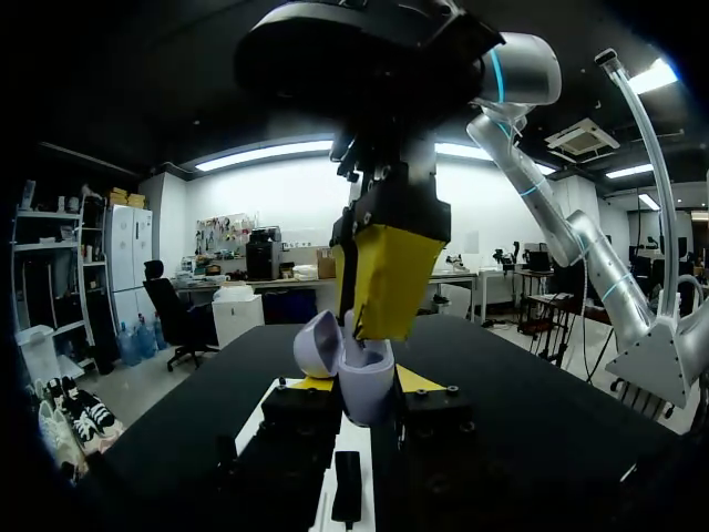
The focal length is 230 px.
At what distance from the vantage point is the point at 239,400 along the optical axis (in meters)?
0.287

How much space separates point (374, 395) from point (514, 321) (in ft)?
11.310

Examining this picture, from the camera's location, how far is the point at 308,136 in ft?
8.081

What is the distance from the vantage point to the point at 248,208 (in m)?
2.977

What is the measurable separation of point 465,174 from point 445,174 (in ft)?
1.142

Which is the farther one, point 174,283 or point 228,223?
point 228,223

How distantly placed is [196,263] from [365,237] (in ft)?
12.659

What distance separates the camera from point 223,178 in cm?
292.2

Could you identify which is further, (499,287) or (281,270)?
(499,287)

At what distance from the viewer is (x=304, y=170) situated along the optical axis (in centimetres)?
300.6

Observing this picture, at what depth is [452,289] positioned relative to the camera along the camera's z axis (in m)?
2.932

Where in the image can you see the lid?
[317,344]

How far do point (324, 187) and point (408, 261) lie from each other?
10.800 feet

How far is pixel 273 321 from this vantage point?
2635mm

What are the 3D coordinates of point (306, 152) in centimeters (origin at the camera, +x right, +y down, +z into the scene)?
(-92.6, -182.3, 292.1)

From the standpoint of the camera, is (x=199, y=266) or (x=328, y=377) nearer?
(x=328, y=377)

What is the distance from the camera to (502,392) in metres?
0.284

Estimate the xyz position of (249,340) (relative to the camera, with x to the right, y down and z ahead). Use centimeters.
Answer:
(-32.9, 16.7, 56.1)
